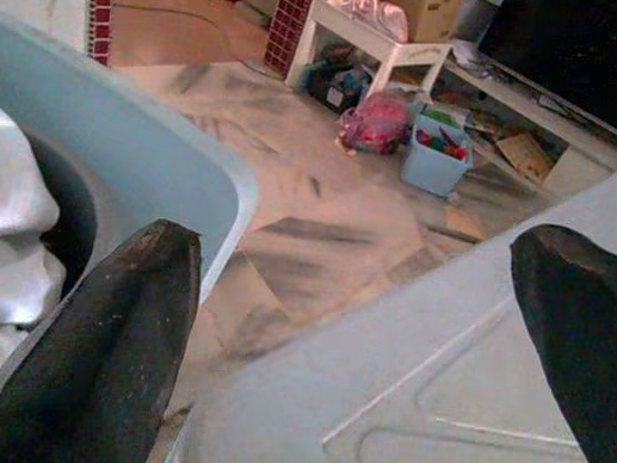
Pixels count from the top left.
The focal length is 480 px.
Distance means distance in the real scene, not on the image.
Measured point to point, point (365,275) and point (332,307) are 15.6 cm apart.
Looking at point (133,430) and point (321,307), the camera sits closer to point (133,430).
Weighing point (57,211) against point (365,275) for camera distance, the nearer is point (57,211).
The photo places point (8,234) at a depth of 31.2 cm.
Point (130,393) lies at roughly 7.2 cm from the camera.
